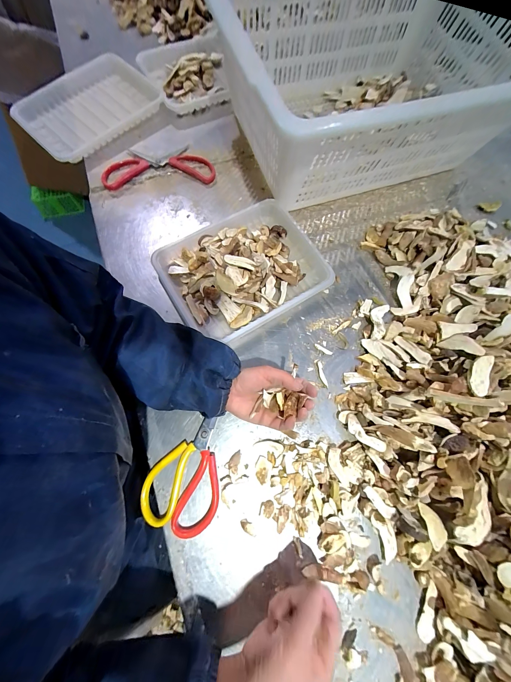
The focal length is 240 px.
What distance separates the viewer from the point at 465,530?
1.009 feet

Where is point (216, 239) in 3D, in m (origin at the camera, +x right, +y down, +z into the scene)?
(-0.070, -0.189, 0.441)

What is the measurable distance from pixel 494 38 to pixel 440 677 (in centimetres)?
96.2

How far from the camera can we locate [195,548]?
33.3cm

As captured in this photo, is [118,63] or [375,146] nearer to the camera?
[375,146]

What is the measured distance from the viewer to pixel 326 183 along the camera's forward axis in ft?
1.398

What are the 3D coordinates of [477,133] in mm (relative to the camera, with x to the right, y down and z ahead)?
(393, -367, 414)

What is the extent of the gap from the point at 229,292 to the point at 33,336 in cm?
24.6

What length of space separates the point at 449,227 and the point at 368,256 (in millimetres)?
178

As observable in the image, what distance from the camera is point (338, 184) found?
0.451 meters

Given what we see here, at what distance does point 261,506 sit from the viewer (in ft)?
1.129

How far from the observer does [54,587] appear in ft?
0.609

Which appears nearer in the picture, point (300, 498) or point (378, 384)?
point (300, 498)

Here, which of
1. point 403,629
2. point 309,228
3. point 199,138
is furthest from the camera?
point 199,138

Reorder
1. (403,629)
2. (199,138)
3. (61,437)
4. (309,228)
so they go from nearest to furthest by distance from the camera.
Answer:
(61,437) → (403,629) → (309,228) → (199,138)

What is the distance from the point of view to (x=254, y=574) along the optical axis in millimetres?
328

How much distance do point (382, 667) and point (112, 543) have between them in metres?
0.372

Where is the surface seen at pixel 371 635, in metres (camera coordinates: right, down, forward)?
(0.149, 0.375, 0.321)

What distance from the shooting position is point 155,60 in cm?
63.7

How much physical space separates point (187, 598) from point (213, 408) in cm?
24.3

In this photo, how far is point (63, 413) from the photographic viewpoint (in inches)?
7.88

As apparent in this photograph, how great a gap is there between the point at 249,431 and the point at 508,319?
432 millimetres

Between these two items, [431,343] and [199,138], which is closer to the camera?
[431,343]
